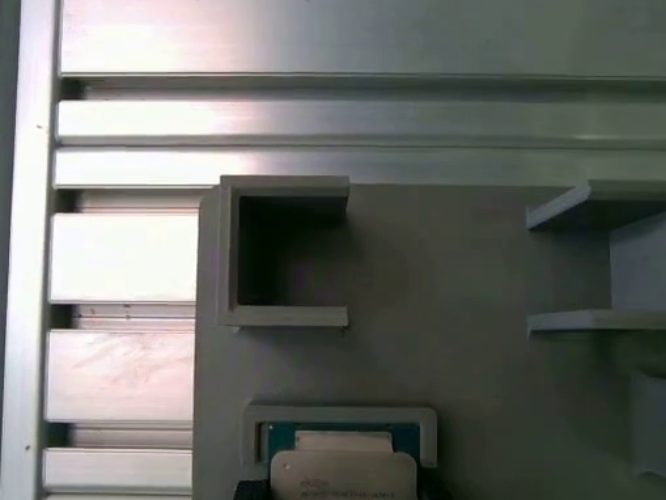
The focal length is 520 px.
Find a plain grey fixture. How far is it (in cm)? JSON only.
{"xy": [658, 228], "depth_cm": 14.5}
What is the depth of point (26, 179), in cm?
17.8
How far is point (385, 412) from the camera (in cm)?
15.7
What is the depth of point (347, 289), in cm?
16.8
